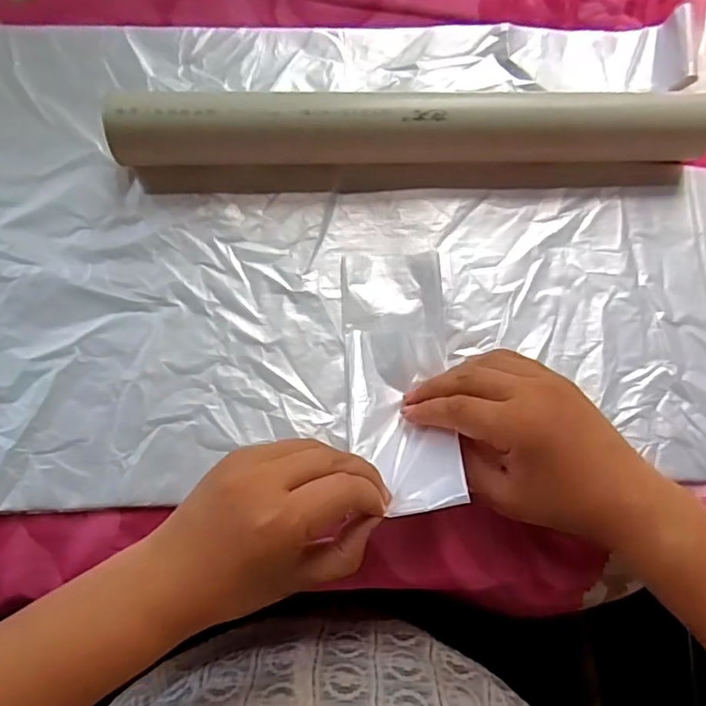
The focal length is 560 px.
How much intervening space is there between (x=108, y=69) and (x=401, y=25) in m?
0.191

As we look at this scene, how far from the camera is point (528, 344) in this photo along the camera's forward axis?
341 millimetres

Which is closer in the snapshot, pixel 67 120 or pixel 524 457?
pixel 524 457

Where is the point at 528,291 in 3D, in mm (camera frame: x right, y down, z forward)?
(111, -37, 350)

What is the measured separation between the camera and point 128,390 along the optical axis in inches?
13.05

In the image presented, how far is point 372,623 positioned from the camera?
14.23 inches

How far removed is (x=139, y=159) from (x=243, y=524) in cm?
22.5

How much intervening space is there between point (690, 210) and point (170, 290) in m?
0.332

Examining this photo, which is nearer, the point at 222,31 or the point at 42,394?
the point at 42,394

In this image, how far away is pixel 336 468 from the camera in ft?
0.821

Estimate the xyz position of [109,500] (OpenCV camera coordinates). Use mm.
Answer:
(-137, 85, 317)

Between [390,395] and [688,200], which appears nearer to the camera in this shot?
[390,395]

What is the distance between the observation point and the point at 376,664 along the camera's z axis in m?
0.326

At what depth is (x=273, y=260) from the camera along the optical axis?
1.157 ft

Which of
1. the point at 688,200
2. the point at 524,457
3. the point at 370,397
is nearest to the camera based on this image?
the point at 524,457

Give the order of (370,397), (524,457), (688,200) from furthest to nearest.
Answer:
(688,200)
(370,397)
(524,457)

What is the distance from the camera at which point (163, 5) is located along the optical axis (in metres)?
0.392

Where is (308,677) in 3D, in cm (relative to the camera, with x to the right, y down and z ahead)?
(-2.6, 19.2, 31.5)

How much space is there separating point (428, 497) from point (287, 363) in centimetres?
12.1

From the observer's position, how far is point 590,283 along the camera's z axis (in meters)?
0.351

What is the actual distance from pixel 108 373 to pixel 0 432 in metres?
0.067

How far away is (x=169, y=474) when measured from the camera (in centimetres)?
32.0

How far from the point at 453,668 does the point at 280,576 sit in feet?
0.544
